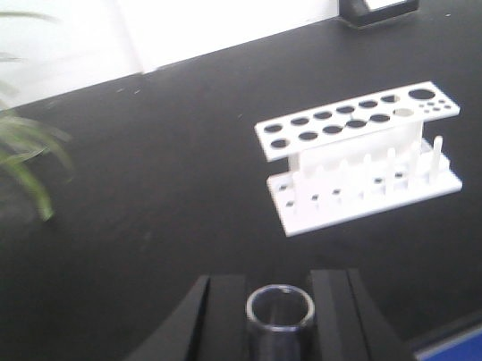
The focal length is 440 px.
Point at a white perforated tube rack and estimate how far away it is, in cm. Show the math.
Location: (362, 161)
Opposite edges: (351, 100), (380, 211)
Size in pixels = sqrt((380 - 351)^2 + (211 - 100)^2) = 115 px
True size ≈ 13.8 cm
Distance from the camera = focal length * true size / size in pixels = 440 * 13.8 / 115 = 52.8 cm
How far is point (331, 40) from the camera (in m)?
0.90
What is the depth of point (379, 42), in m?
0.87
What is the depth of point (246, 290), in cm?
10.9
